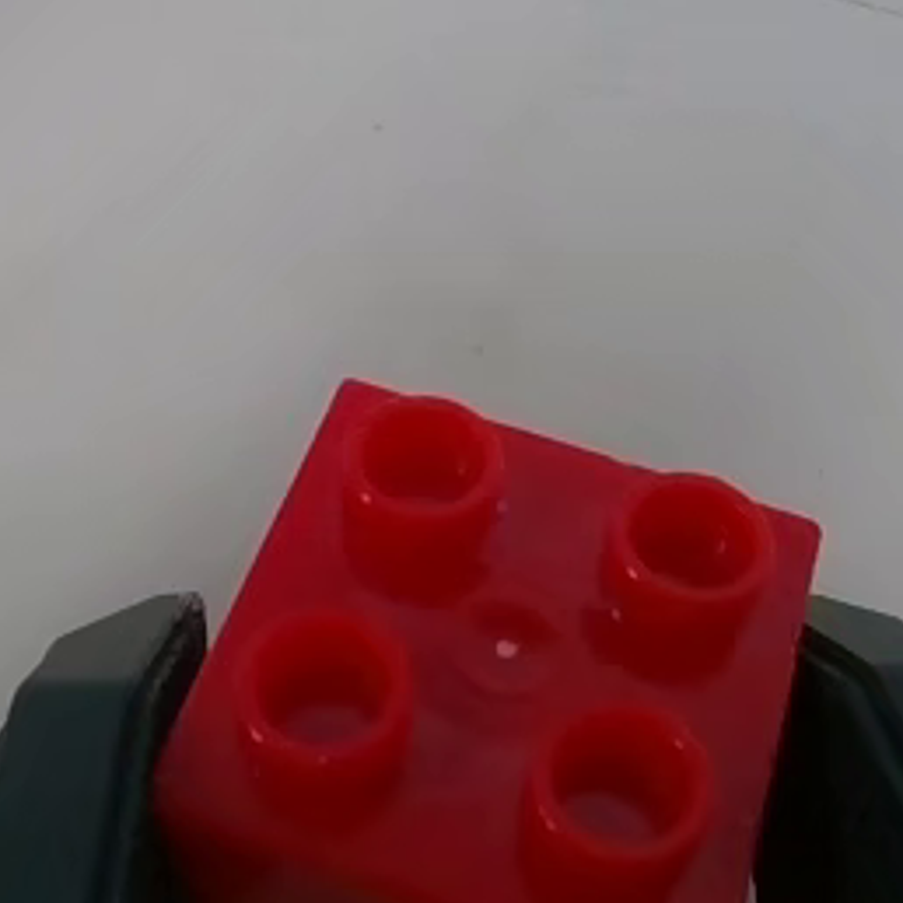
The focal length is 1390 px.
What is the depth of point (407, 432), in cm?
8.6
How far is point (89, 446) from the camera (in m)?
0.13
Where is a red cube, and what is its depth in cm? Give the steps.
Location: (498, 747)
Edge pixels: (215, 648), (750, 857)
Size in the image = √((750 − 215)² + (857 − 648)²) = 574 px
Real size ≈ 3.1 cm
Distance from the camera = focal length × real size / size in the image = 1390 × 3.1 / 574 = 7.5 cm
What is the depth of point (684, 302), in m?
0.14
